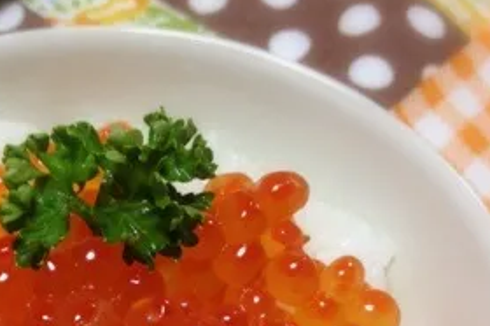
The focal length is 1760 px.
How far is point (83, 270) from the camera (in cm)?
26.6
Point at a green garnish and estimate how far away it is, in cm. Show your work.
Position in the image: (121, 190)
Edge pixels: (2, 202), (214, 174)
Apparent size = sqrt((214 - 2)^2 + (202 - 174)^2) = 214 px
True size: about 3.2 cm
Depth = focal length * true size / apparent size = 1760 * 3.2 / 214 = 26.3 cm
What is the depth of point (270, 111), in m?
0.298
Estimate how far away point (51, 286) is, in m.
0.267
